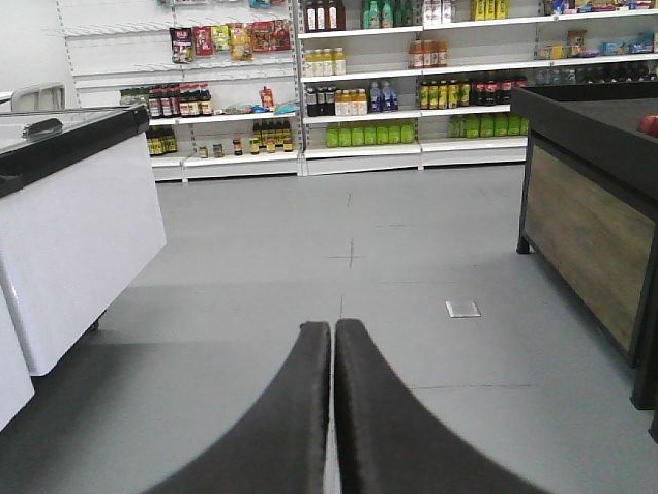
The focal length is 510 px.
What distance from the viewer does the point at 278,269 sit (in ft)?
7.950

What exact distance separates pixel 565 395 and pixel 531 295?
0.595 m

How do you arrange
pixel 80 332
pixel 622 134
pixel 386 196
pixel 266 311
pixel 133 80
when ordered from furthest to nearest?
1. pixel 133 80
2. pixel 386 196
3. pixel 266 311
4. pixel 80 332
5. pixel 622 134

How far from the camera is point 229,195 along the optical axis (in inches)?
142.63

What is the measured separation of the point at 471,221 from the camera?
2846mm

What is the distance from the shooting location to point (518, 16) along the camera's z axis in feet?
12.335

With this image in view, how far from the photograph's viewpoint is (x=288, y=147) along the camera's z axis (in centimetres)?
399.6

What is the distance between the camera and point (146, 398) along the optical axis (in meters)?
1.620

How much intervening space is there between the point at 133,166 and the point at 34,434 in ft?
2.791

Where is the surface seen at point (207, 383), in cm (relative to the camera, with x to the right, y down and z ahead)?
(-39.1, 43.9, 166.5)

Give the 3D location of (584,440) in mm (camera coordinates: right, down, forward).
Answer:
(659, 500, 1350)

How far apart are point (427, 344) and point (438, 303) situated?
29.0 cm

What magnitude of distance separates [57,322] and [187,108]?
9.635 feet

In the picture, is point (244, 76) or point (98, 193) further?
point (244, 76)

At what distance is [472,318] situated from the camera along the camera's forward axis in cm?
191.7

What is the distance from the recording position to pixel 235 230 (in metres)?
2.959

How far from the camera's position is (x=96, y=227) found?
1444mm

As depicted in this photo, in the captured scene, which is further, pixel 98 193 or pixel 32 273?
pixel 98 193

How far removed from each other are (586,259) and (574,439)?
61.4 centimetres

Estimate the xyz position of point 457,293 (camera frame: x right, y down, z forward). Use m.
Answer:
(0.526, 0.190, 2.103)

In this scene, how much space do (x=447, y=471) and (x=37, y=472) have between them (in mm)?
1621

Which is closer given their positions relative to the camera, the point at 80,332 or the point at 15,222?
the point at 15,222

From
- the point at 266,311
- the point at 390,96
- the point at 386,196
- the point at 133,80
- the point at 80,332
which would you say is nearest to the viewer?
the point at 80,332
